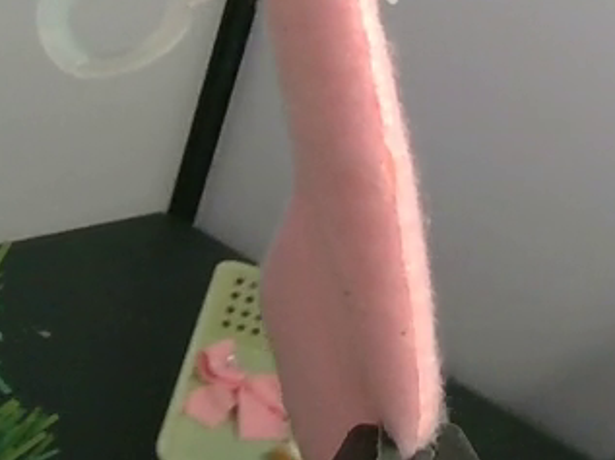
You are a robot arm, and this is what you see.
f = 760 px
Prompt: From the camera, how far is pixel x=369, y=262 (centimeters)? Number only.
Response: 8.3

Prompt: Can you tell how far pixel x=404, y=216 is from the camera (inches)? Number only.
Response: 3.2

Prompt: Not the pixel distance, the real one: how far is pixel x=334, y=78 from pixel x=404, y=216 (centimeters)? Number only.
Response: 1.6

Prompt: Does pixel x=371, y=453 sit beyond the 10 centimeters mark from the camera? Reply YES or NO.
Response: NO.

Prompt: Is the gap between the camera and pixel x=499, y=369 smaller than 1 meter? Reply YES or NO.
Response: YES.

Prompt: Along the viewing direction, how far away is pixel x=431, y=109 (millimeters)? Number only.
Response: 865

